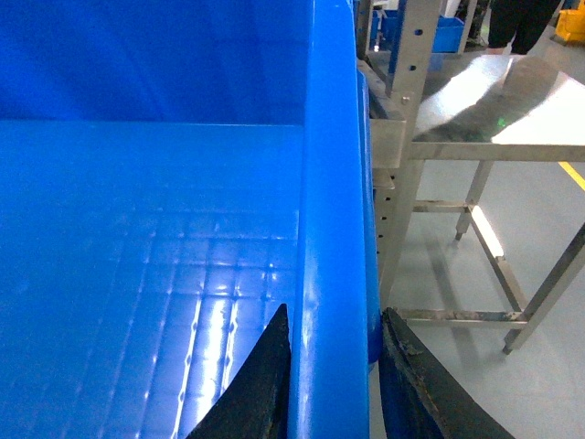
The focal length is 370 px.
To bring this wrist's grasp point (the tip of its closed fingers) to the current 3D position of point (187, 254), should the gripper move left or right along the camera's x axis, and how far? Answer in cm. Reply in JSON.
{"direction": "left", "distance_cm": 8.7}

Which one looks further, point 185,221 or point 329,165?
point 185,221

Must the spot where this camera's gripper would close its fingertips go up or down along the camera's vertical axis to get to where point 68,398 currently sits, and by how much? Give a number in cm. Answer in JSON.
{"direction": "down", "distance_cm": 7.7}

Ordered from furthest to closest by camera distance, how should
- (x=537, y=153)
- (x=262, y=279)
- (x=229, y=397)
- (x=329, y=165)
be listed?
(x=537, y=153)
(x=262, y=279)
(x=329, y=165)
(x=229, y=397)

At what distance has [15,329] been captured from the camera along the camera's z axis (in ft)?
0.752

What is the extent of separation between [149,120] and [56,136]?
7.5cm

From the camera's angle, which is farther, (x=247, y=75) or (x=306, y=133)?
(x=247, y=75)

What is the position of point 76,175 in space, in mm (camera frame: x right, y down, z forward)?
(-175, -41, 287)

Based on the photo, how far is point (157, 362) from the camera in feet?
0.724

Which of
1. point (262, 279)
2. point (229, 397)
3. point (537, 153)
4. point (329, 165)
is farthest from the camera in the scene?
point (537, 153)

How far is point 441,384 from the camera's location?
2.81 inches

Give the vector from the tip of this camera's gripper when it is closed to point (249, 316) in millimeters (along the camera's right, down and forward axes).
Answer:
(-41, 34, 130)

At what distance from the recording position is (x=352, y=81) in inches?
4.32

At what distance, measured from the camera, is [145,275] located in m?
0.249

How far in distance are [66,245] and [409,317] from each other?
3.363 feet

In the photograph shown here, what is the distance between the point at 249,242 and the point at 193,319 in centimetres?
6.3

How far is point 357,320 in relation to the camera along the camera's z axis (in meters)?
0.078

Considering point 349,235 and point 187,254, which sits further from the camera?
point 187,254

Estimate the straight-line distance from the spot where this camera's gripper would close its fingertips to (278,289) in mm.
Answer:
141

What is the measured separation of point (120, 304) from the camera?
0.239m

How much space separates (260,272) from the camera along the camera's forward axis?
247 mm

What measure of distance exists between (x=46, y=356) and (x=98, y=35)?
0.678 feet

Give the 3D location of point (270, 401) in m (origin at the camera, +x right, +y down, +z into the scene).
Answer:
(-0.005, 0.031, 0.065)

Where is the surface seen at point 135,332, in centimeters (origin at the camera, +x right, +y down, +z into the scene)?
(-10.3, 6.6, 23.0)

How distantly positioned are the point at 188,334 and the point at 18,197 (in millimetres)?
177

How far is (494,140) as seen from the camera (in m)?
0.751

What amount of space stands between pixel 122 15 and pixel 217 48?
0.062 meters
